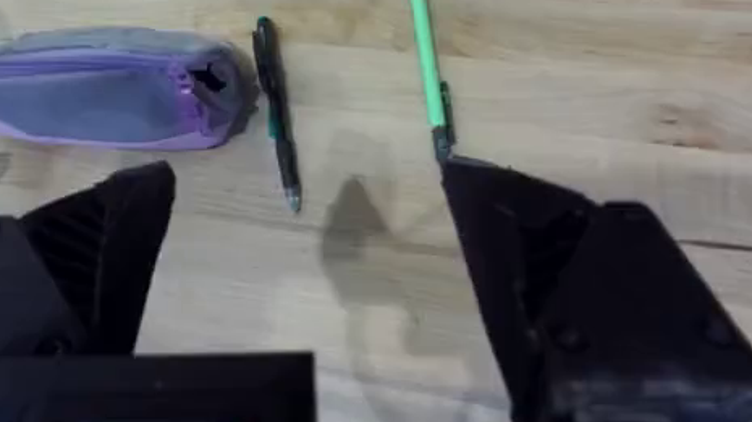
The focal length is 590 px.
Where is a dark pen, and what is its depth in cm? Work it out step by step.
Pixel: (267, 44)
Opposite edges: (261, 18), (296, 211)
Apparent size = sqrt((296 - 261)^2 + (211 - 18)^2) = 196 px
Physical size: about 14.2 cm
Depth = focal length * physical size / apparent size = 590 * 14.2 / 196 = 42.7 cm
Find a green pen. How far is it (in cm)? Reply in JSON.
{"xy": [435, 89], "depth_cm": 40.0}
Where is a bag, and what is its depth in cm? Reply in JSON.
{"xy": [105, 88], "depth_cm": 37.4}
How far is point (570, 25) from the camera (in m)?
0.40
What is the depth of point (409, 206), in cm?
40.2
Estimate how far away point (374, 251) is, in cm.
40.3
